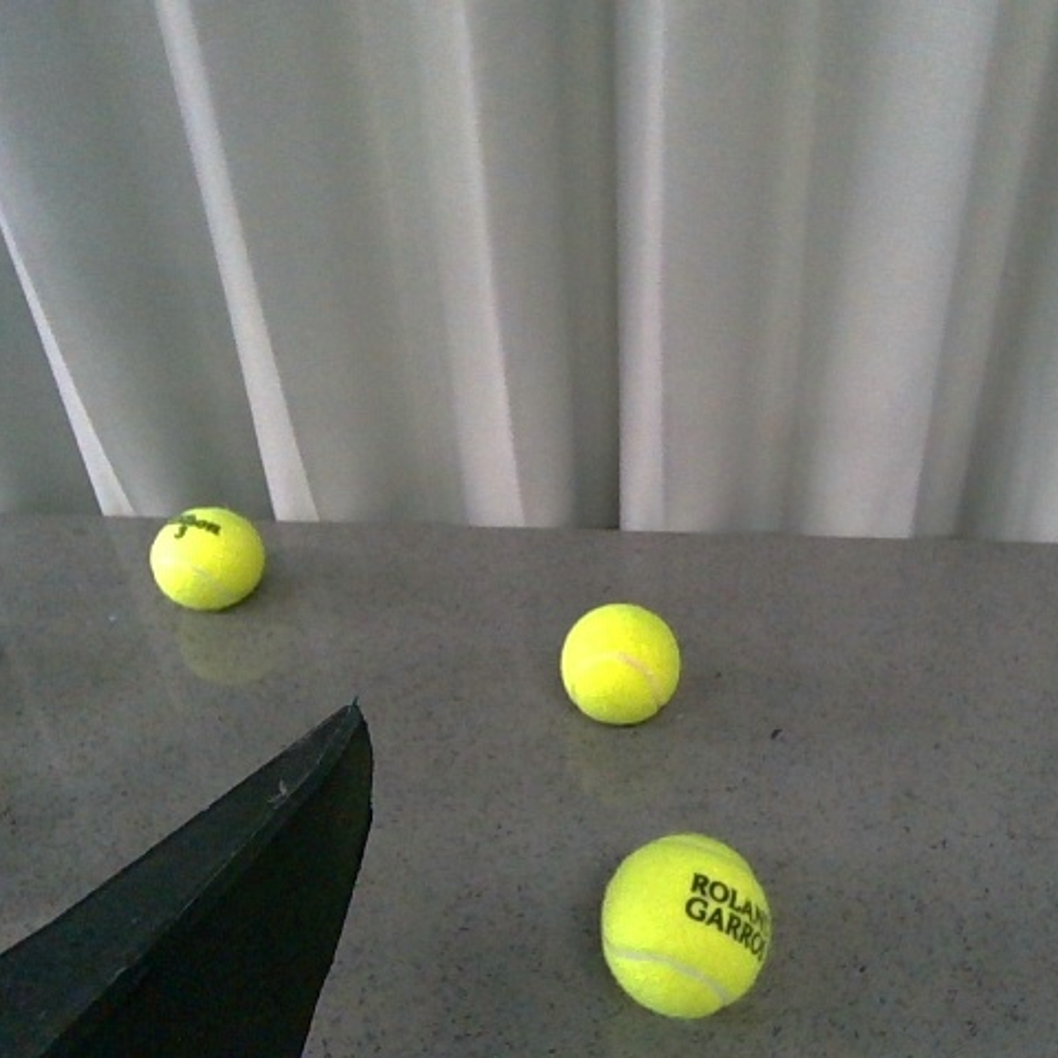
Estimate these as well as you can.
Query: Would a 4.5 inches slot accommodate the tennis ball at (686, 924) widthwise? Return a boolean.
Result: True
